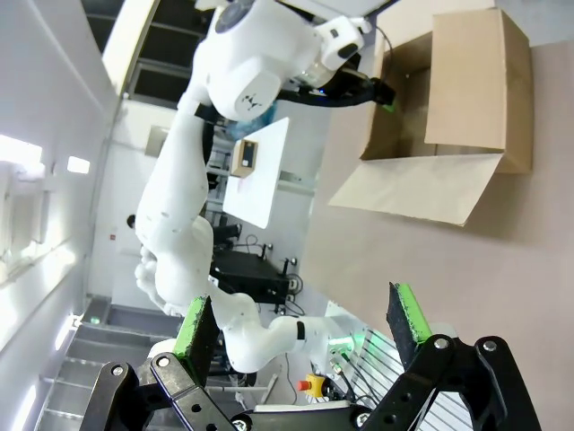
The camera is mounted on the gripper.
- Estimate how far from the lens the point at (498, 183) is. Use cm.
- 46.4 cm.
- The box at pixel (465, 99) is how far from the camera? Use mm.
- 392 mm.
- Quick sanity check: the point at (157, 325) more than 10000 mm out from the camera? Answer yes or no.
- No.
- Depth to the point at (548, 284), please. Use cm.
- 35.3 cm.
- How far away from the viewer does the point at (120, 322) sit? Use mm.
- 4916 mm.
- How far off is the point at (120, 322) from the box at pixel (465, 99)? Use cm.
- 577.9 cm.
